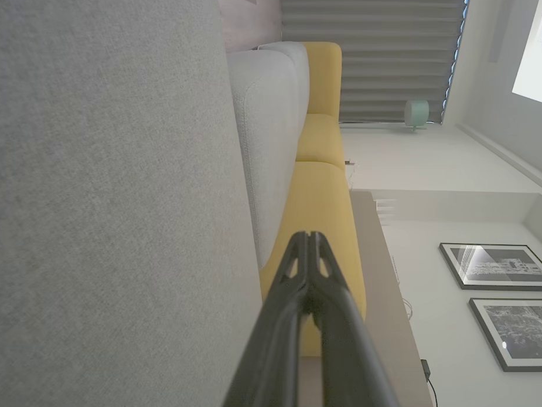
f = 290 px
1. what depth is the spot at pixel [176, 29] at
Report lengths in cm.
I'd say 23.2 centimetres.
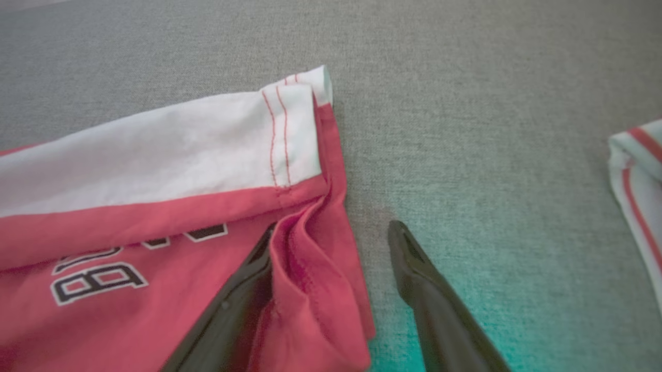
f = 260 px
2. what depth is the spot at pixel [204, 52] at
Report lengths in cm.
I'd say 16.2 centimetres.
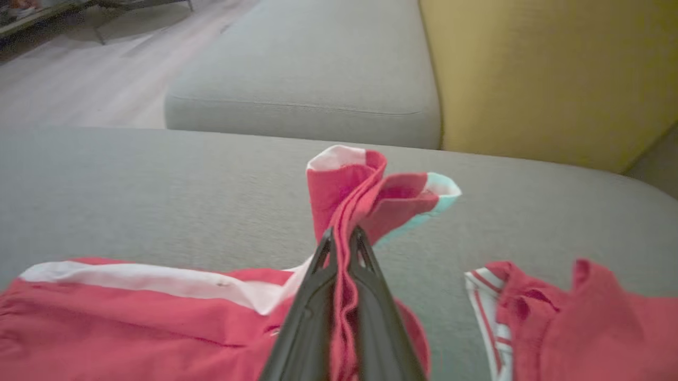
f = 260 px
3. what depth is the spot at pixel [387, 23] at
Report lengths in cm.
I'd say 77.5 centimetres.
